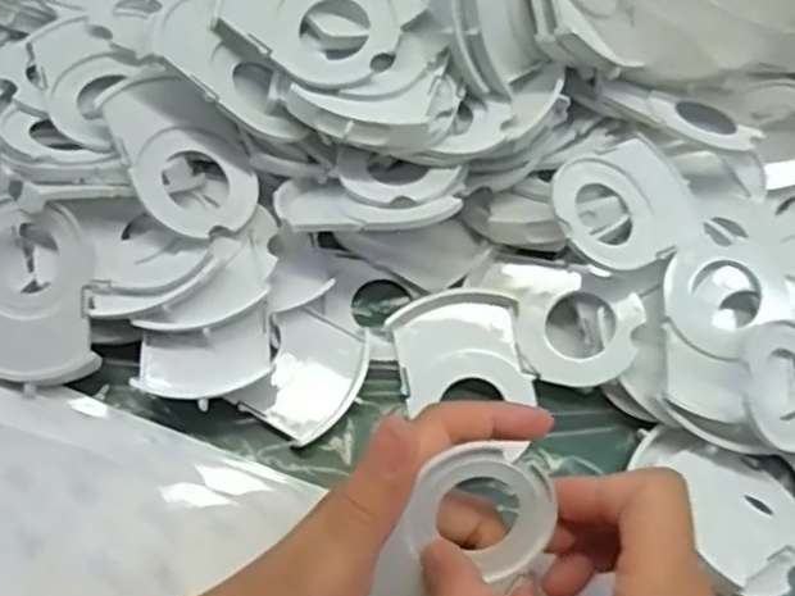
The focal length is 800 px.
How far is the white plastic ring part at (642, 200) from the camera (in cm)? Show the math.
Edge pixels: (564, 234), (683, 179)
Physical size ≈ 5.7 cm
Size in the image = sqrt((683 - 564)^2 + (234 - 179)^2) = 131 px
Depth = focal length * physical size / size in the image = 800 * 5.7 / 131 = 34.8 cm
